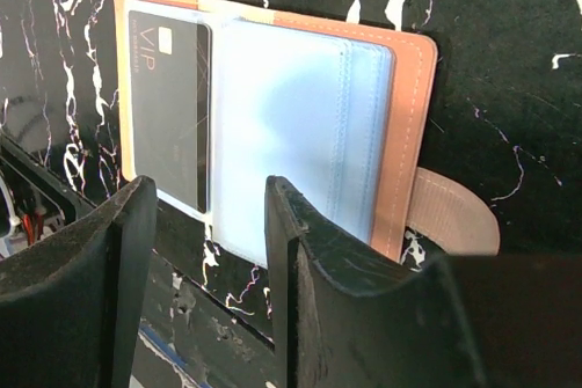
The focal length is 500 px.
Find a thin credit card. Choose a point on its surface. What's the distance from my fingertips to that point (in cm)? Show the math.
Where the fingertips would meet: at (206, 187), depth ≈ 14.9 cm
Thin credit card: at (168, 41), depth ≈ 21.7 cm
Forward = object depth − fingertip depth = 21.7 − 14.9 = 6.8 cm
Right of the fingertips ≈ -2.0 cm
Down from the fingertips ≈ -5.5 cm
Total distance = √(forward² + right² + down²) = √(6.8² + (-2.0)² + (-5.5)²) = 9.0 cm
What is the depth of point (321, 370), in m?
0.064
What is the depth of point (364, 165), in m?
0.160
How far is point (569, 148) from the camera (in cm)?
12.6
